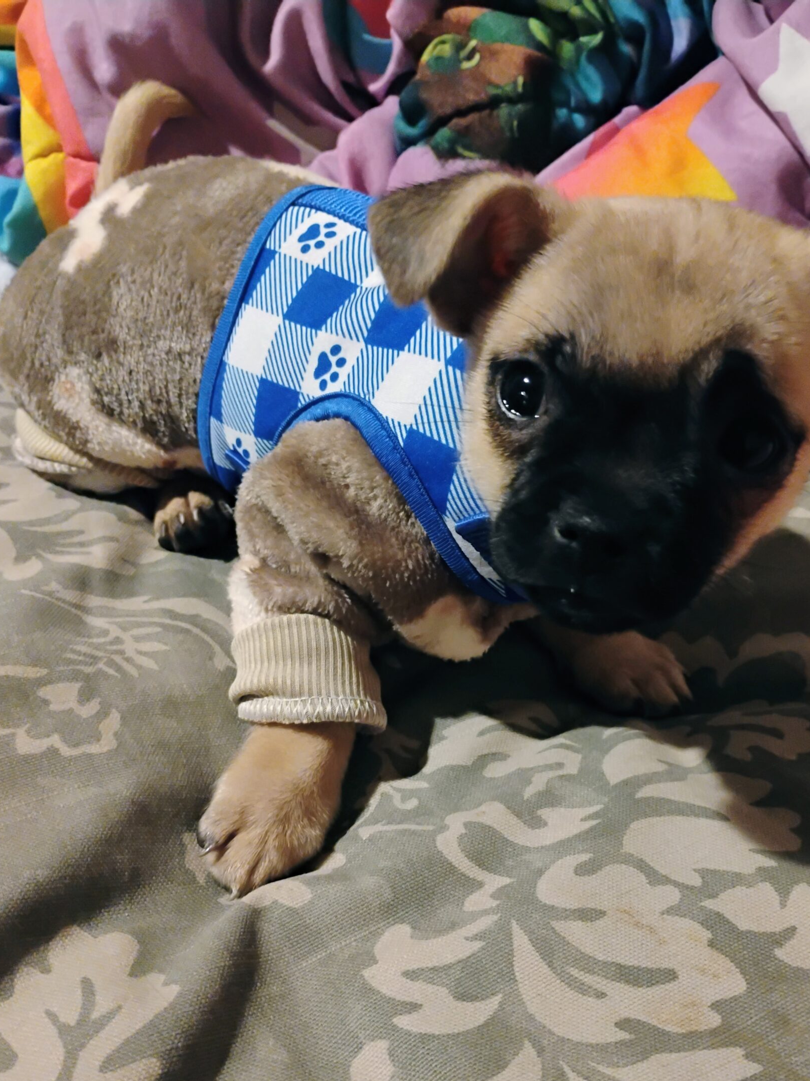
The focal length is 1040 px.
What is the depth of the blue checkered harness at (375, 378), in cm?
43.0
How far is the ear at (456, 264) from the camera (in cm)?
36.2
